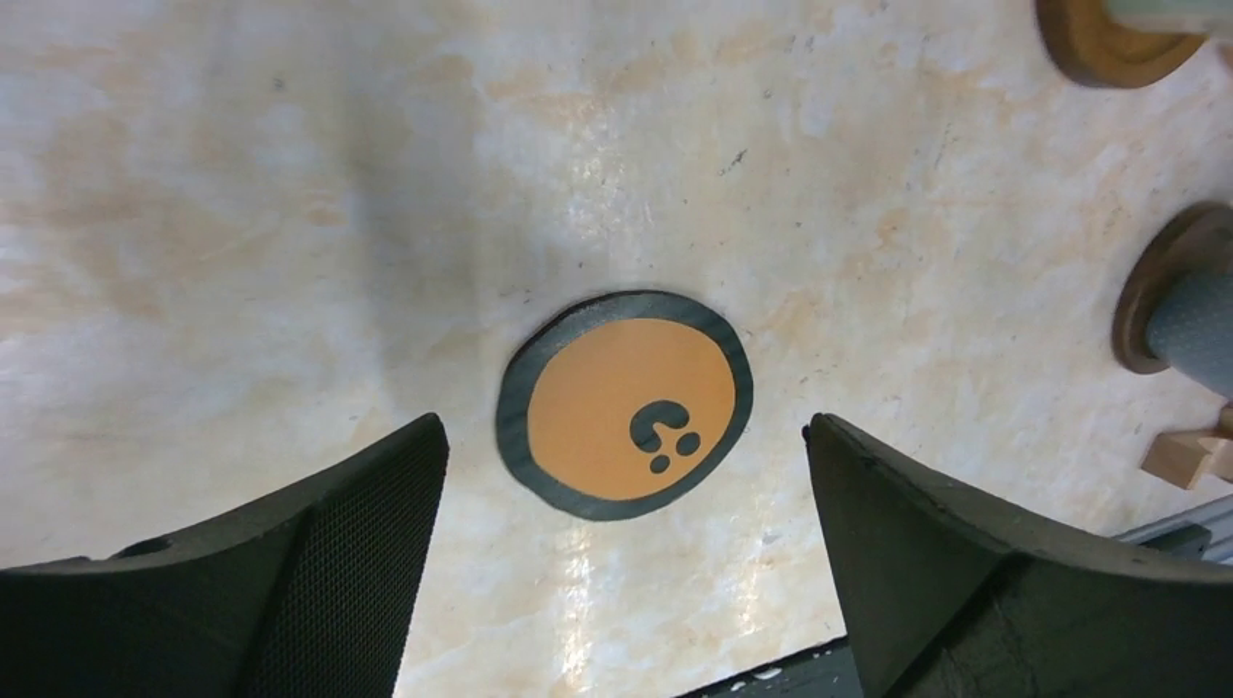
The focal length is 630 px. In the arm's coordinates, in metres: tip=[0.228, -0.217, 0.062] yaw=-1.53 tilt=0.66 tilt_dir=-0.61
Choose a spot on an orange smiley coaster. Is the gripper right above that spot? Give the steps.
Orange smiley coaster: at (627, 386)
Going straight down, the gripper lands at: (560, 363)
Gap right in the image ≈ 0.023 m
Gap up in the image ≈ -0.011 m
Image right, in the arm's axes = (cos(yaw), sin(yaw)) = (cos(-1.53), sin(-1.53)) = (0.041, -0.999)
Image up, in the arm's axes = (-sin(yaw), cos(yaw)) = (0.999, 0.041)
Move = gap right · image right + gap up · image up = 0.023 · (0.041, -0.999) + (-0.011) · (0.999, 0.041) = (-0.010, -0.023) m
Goal = tip + move = (0.228, -0.217) + (-0.010, -0.023) = (0.218, -0.240) m
Distance to move = √((-0.010)² + (-0.023)²) = 0.025 m
Lined up (within 0.02 m)? 0.025 ≥ 0.02, so no
